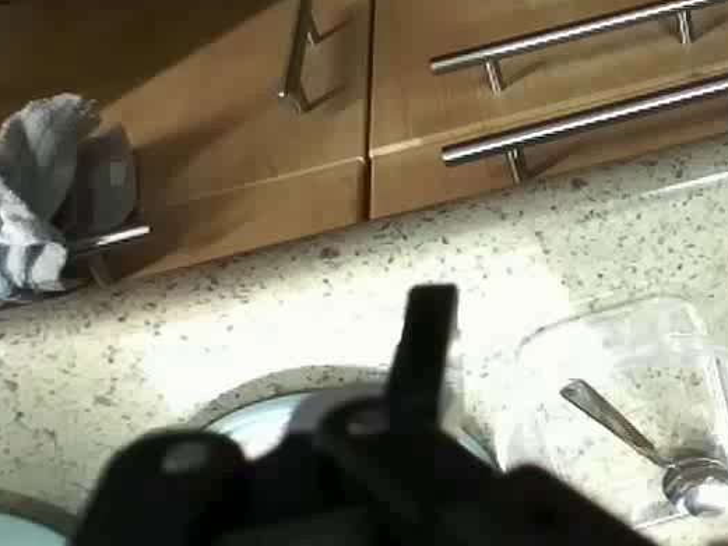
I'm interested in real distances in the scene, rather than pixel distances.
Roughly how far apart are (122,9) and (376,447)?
1.044 meters

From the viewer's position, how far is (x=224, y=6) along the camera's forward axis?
0.999m

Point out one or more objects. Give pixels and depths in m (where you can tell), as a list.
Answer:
- silver spoon (616, 421): 0.523 m
- plate (263, 421)

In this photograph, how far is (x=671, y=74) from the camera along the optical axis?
1.938 feet

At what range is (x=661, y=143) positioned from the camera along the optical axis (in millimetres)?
522

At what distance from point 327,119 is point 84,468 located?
0.273 m

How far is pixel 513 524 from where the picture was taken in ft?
0.299

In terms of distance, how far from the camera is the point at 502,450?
0.544 meters

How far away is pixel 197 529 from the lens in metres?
0.102

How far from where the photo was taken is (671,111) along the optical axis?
53.8 centimetres

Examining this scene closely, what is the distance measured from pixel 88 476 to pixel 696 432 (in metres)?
0.314

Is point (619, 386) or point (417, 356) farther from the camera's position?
point (619, 386)

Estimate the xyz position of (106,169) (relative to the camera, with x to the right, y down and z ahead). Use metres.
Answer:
(-0.153, -0.064, 0.664)

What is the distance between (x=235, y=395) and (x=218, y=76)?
0.383 metres

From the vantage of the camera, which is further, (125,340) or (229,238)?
(229,238)

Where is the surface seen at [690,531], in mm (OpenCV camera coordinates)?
(188, 150, 577)

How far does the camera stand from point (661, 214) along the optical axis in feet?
1.526
